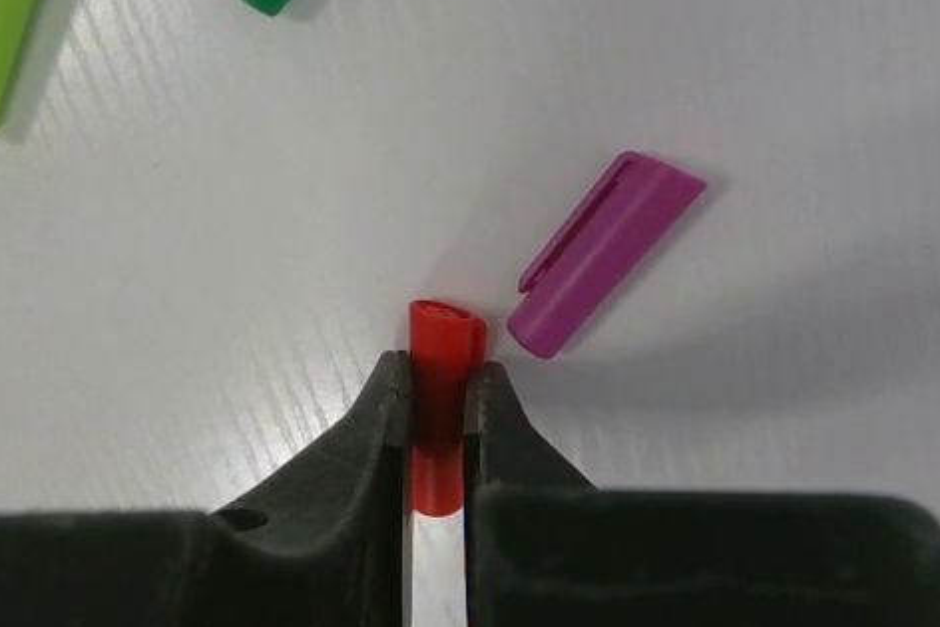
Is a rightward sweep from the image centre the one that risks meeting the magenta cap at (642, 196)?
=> yes
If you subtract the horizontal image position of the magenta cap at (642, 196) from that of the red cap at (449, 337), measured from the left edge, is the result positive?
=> no
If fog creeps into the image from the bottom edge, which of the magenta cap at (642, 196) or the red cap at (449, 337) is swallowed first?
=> the red cap
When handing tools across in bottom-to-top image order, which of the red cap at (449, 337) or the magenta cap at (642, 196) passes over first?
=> the red cap
